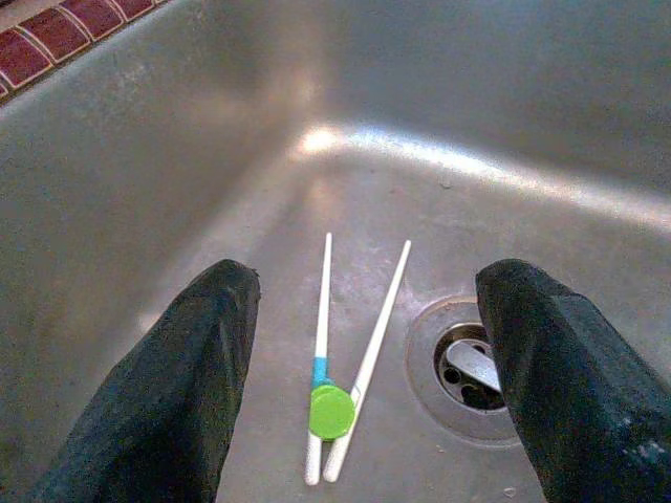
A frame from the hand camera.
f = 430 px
1. Which of the spot at pixel column 568, row 453 and the drain at column 461, row 367 is at the front, depth-wise? Reply in plain English.
The spot at pixel column 568, row 453 is nearer.
2. Depth estimate for the spot at pixel column 69, row 27, please. Reply in plain English.
169 mm.
3. How far into the scene is the spot at pixel column 126, row 228, counting from the camera? Reply in plain English.
218 mm from the camera.
4. Work out how far the spot at pixel column 571, row 355 is from the camera's viewpoint. Reply in plain English.
Maybe 65 mm.
5. The spot at pixel column 657, row 71 or the spot at pixel column 85, row 137: which one is nearer the camera? Reply in plain English.
The spot at pixel column 85, row 137 is closer to the camera.
6. How much distance separates the camera from the spot at pixel column 581, row 238? Reply in plain English.
280 mm from the camera.
